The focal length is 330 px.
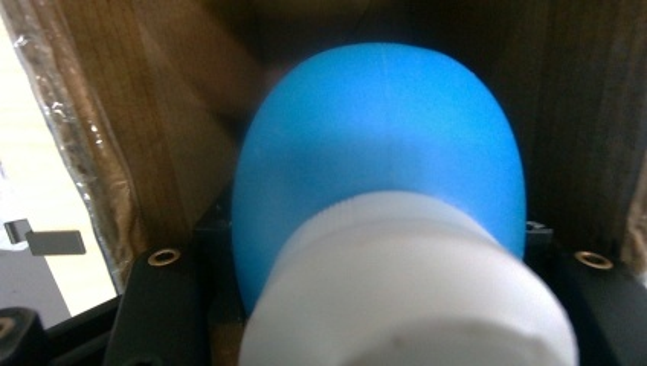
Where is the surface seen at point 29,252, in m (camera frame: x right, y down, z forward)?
(-0.244, 0.057, 0.272)

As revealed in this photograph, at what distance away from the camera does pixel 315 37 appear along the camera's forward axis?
0.198 meters

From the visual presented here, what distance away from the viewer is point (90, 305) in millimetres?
284

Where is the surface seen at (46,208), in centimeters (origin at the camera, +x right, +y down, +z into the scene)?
(-21.5, 1.9, 25.4)

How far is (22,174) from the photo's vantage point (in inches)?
9.68

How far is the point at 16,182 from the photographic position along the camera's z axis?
0.248 m

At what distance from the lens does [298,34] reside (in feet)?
0.647

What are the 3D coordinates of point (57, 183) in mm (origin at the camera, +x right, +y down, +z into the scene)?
(-200, 0, 246)

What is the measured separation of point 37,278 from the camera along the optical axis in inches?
11.09

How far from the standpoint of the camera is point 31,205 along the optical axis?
0.833 ft

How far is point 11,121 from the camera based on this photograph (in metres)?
0.231

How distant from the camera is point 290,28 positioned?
195mm
